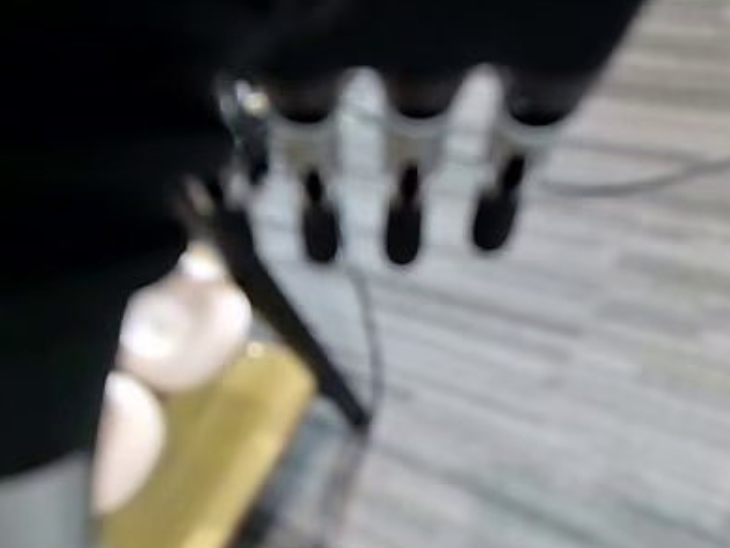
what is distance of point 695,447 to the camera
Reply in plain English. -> Measured from the camera, point 695,447 is 57.1 cm away.
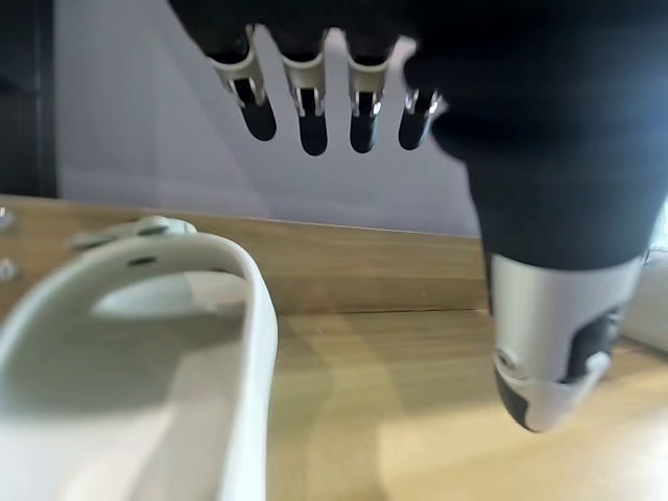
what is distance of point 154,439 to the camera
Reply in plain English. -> Measured from the camera, point 154,439 is 13.6 cm away.
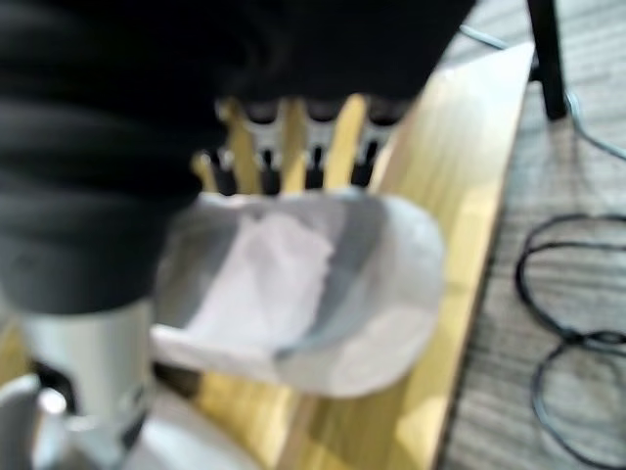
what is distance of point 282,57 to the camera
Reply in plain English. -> Measured from the camera, point 282,57 is 6.4 cm away.
